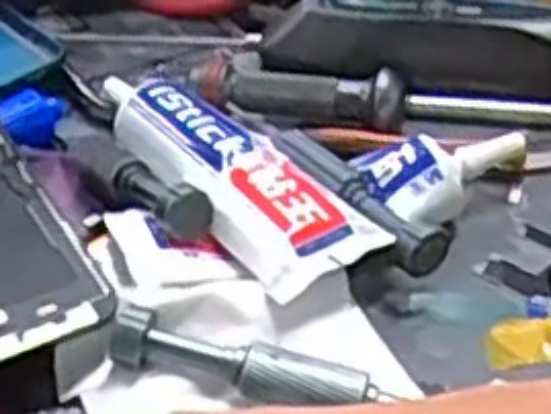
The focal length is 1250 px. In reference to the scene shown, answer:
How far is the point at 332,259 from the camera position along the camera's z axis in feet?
1.245

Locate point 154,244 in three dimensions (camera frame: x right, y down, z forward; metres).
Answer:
(-0.038, 0.012, 0.391)

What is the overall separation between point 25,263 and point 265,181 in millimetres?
79

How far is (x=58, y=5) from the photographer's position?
0.519m

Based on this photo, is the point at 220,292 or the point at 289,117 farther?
the point at 289,117

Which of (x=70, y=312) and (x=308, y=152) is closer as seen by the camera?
(x=70, y=312)

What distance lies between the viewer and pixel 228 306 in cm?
36.9

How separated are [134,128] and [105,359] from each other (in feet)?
0.346

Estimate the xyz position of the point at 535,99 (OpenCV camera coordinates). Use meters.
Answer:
(0.097, -0.040, 0.469)

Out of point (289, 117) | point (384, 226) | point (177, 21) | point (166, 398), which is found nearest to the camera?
point (166, 398)

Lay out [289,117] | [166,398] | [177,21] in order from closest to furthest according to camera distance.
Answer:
[166,398] → [289,117] → [177,21]

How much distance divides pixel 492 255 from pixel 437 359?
53 mm

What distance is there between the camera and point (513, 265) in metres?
0.406

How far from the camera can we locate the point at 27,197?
0.399 m

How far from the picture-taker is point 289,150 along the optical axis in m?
0.415

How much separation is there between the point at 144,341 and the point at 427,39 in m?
0.177

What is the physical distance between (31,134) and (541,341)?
192 mm

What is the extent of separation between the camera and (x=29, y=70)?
482mm

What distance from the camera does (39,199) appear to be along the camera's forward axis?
397 millimetres

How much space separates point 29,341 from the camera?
13.75 inches

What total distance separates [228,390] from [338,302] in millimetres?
48

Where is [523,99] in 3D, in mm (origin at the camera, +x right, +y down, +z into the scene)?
(93, -40, 469)
